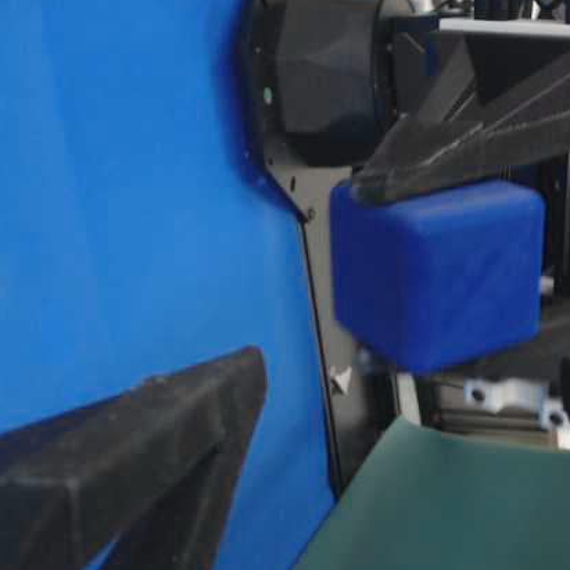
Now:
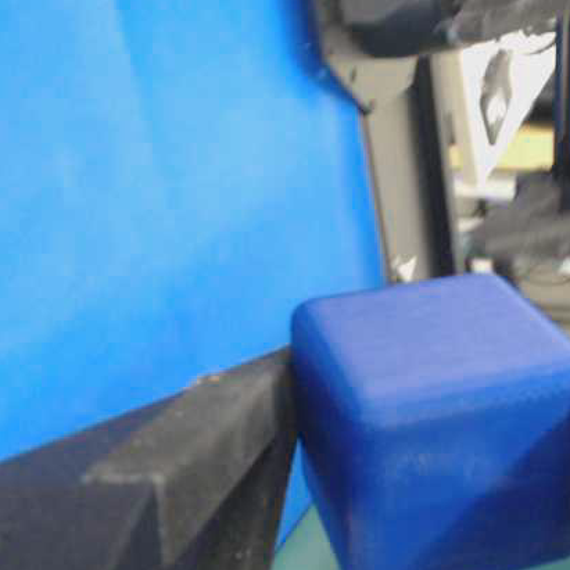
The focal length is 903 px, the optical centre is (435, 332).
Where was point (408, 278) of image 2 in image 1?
[345, 389]
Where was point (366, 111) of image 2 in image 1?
[305, 220]
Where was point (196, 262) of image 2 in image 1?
[128, 370]
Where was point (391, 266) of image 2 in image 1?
[329, 376]
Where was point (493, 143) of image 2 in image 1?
hidden
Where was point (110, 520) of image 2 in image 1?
on the gripper
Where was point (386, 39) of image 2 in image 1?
[325, 149]
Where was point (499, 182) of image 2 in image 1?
hidden
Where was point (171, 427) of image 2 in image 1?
on the gripper
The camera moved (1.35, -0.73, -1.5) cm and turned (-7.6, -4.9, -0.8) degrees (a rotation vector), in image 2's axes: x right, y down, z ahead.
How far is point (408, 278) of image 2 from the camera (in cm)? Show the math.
In image 1: (345, 389)
Lens distortion: small
Corrected for the turn = (345, 389) rotated by (7.6, 4.9, 0.8) degrees = (423, 268)
Parallax in x = 423 - 408 = 15 px
Pixels from centre = 423 - 435 = -12 px
Depth = (focal length * move right - pixels from centre * move ahead) / parallax = (903 * 1.35 - (-12) * (-1.5)) / 15 = (1219.05 - 18) / 15 = 1201.05 / 15 = 80.1 cm
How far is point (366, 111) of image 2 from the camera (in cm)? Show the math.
In image 1: (305, 220)
Lens distortion: small
Corrected for the turn = (305, 220) rotated by (7.6, 4.9, 0.8) degrees = (383, 96)
Parallax in x = 383 - 366 = 17 px
Pixels from centre = 383 - 435 = -52 px
Depth = (focal length * move right - pixels from centre * move ahead) / parallax = (903 * 1.35 - (-52) * (-1.5)) / 17 = (1219.05 - 78) / 17 = 1141.05 / 17 = 67.1 cm
